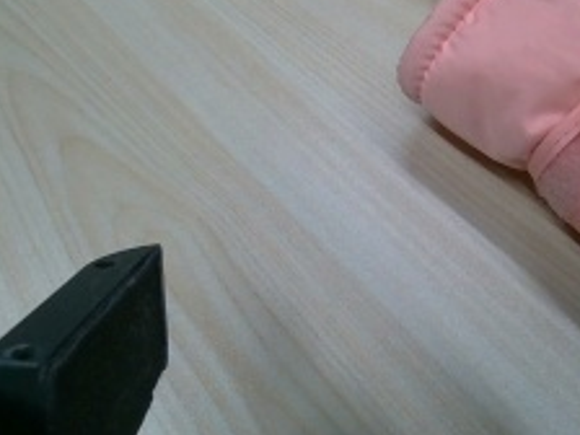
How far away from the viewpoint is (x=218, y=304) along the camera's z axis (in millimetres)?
150

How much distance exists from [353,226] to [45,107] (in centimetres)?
11.6

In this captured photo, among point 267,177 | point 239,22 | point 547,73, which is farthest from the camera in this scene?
point 239,22

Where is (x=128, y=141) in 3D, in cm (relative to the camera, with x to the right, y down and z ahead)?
(-5.1, -2.4, 18.4)

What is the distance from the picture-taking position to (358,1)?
0.662 ft

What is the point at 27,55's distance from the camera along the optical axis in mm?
214

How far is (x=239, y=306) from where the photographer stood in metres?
0.15

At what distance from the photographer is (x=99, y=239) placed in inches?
6.56

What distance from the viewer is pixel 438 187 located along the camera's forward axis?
15.7 cm

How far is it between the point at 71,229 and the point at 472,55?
122 mm

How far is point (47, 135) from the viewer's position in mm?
191

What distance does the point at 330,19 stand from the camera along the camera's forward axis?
0.20 metres

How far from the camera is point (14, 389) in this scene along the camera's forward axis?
0.06 meters

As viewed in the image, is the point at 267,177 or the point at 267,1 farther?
the point at 267,1

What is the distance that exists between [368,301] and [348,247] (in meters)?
0.02

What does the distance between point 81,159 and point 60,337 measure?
126mm

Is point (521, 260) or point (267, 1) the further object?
point (267, 1)

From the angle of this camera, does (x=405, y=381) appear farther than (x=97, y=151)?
No

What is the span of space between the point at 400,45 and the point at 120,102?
0.314ft

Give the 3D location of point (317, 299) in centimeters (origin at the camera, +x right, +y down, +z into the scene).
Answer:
(0.7, 2.1, 14.6)

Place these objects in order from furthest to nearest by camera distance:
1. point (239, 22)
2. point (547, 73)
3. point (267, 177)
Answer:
point (239, 22), point (267, 177), point (547, 73)

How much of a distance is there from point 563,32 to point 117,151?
0.13 metres

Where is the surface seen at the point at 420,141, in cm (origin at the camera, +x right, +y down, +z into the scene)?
(3.9, -2.3, 16.7)
